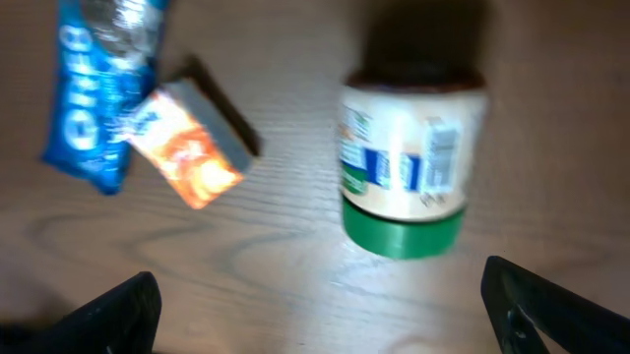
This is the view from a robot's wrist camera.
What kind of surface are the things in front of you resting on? A brown wood-grain surface.
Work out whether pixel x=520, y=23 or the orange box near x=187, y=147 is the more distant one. the orange box near x=187, y=147
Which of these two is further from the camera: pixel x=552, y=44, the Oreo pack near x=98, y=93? the Oreo pack near x=98, y=93
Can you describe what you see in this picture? Looking down between two dark gripper fingers, I see a blue packet, a small orange and white box and a labelled container with a green end, all slightly blurry.
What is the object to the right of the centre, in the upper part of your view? It's a jar or tub with a green lid at its lower end and a pale label with a barcode.
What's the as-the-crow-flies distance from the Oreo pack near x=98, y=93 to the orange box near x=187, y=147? about 0.073 m
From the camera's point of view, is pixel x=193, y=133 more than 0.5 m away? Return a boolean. false
